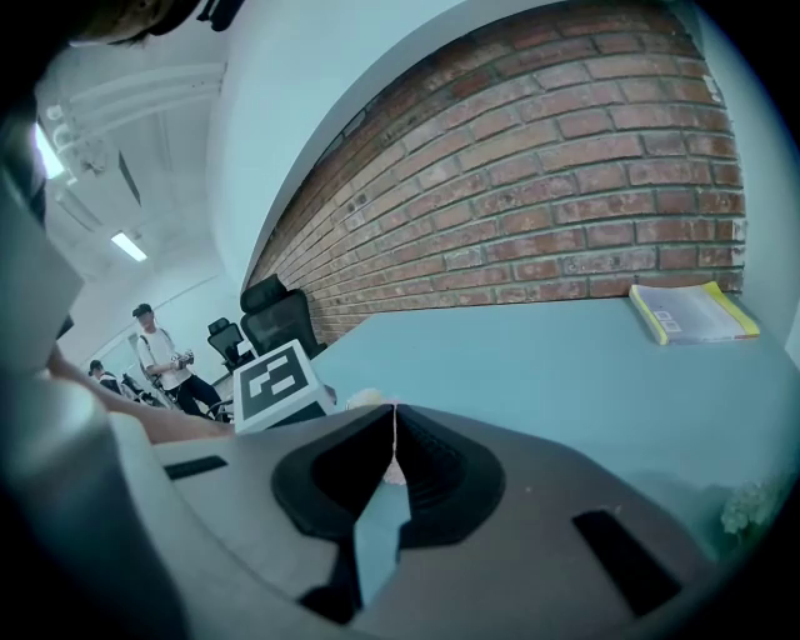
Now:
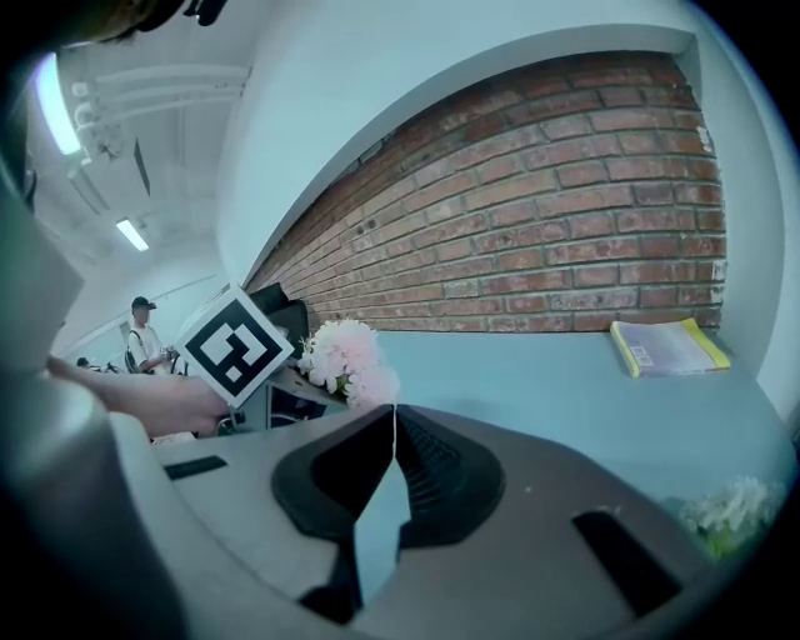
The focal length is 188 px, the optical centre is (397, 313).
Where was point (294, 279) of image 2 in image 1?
[291, 268]
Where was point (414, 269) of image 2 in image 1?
[411, 242]
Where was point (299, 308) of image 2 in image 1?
[299, 297]
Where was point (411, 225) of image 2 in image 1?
[404, 194]
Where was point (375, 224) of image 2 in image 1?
[366, 198]
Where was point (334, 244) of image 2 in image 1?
[326, 226]
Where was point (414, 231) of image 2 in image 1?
[407, 201]
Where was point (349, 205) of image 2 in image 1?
[337, 183]
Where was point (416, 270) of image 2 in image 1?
[413, 243]
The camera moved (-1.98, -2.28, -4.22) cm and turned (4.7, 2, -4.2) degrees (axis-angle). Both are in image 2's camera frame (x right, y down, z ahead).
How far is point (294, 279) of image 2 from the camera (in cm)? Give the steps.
Match in image 1: (291, 268)
Lens distortion: too large to triangulate
Depth ≈ 126.3 cm
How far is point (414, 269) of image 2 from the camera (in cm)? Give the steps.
Match in image 1: (411, 242)
Lens distortion: small
Without the rotation = (411, 242) rotated by (-4.7, -2, 4.2) degrees = (409, 260)
Disparity in y = 260 - 269 = -9 px, too small to triangulate
Depth ≈ 63.3 cm
